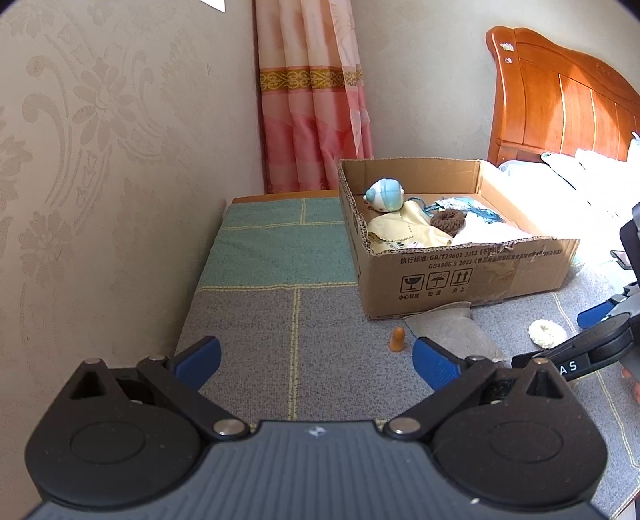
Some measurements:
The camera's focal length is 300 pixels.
**Which border of the image, left or right, is farther from the brown scrunchie?**
Left.

**If the image were cropped to keep only x < width / 2, would the brown scrunchie be cut out?**
Yes.

